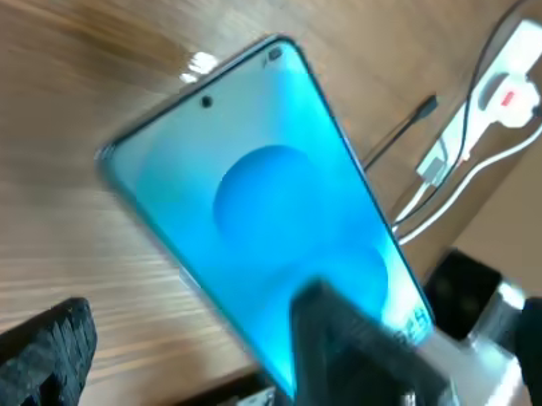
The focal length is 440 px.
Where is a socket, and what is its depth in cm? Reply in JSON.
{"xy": [526, 44], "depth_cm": 45.3}
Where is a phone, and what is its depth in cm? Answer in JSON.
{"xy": [234, 172], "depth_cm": 13.0}
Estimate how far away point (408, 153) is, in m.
0.466
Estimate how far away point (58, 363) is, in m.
0.080
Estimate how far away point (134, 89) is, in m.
0.208
